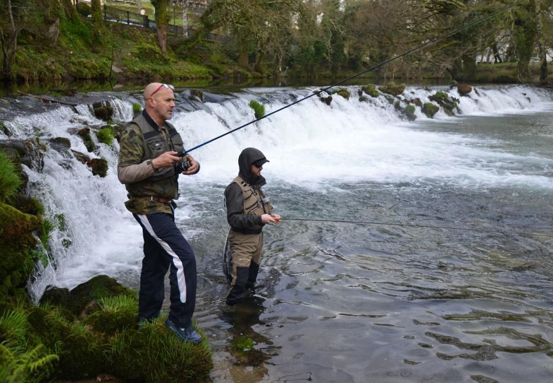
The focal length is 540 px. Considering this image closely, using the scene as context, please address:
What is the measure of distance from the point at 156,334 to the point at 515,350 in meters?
2.94

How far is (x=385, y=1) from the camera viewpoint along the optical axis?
38656 millimetres

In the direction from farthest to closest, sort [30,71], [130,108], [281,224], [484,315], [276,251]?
[30,71]
[130,108]
[281,224]
[276,251]
[484,315]

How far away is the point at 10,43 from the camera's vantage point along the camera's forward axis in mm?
18016

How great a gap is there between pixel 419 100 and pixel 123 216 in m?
19.1

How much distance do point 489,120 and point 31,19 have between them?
18.7m

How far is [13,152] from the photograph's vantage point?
651cm

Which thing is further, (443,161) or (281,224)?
(443,161)

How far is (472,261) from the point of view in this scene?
21.9 ft

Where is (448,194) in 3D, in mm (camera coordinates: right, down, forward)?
(3233, 62, 10133)

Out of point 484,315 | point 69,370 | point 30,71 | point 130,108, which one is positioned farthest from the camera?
point 30,71

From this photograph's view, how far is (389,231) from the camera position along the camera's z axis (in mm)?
7961

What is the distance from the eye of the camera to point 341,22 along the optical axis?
44.2 m

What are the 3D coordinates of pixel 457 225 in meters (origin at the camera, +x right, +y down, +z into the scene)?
(2.76, 0.51, 8.21)

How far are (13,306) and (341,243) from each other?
4.60 m

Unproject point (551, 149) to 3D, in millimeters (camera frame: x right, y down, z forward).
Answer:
(7788, -1192, 15266)

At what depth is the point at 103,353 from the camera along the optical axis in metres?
3.72

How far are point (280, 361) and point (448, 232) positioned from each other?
14.5ft

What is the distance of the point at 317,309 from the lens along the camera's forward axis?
5.34m

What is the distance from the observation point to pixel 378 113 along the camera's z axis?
71.4 feet

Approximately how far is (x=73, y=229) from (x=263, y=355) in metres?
3.64

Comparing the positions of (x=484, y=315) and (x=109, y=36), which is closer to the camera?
(x=484, y=315)

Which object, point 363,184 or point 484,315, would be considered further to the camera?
point 363,184
